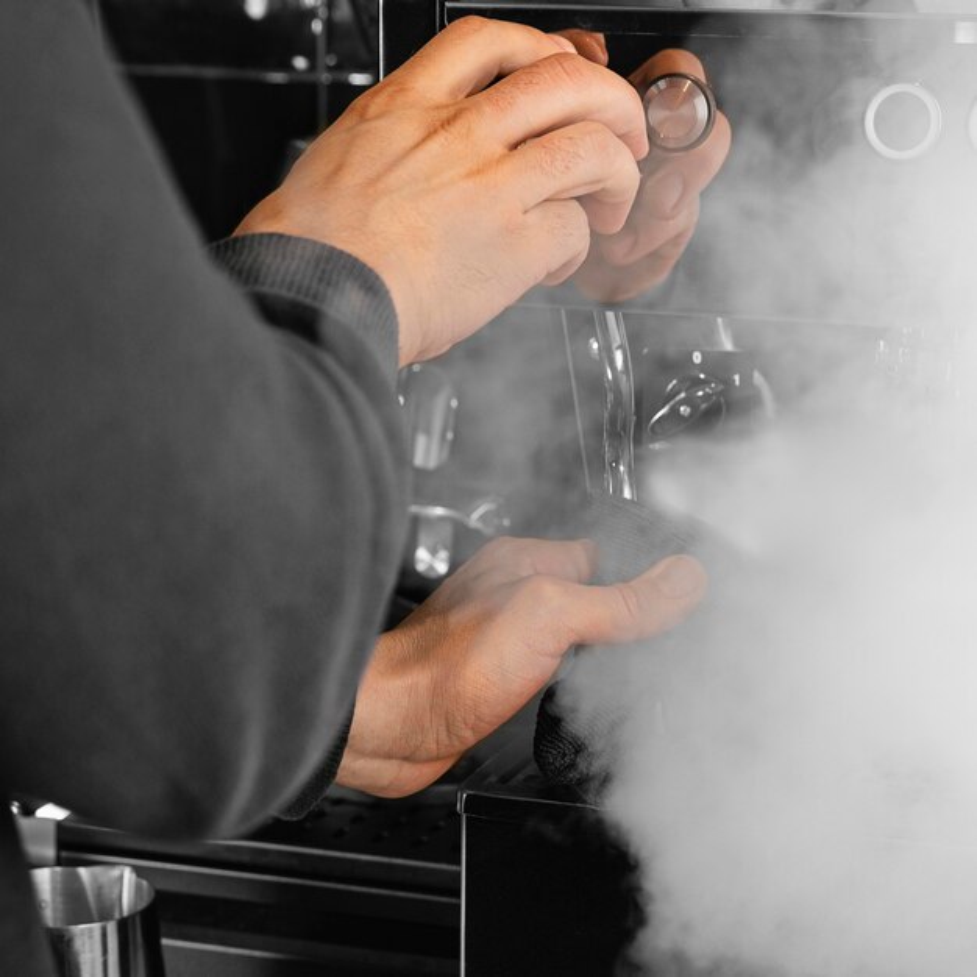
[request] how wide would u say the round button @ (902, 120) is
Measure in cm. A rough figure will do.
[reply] It measures about 4 centimeters.
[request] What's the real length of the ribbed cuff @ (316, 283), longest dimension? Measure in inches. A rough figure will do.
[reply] 3 inches.
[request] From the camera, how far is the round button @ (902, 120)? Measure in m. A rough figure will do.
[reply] 1.10 meters or so.
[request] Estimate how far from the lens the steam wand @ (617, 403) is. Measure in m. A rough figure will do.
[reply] The steam wand @ (617, 403) sits about 1.29 meters away.
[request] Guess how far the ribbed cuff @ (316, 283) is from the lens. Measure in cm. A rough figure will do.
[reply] It's about 84 centimeters away.
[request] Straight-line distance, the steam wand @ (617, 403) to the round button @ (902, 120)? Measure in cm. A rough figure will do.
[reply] 27 centimeters
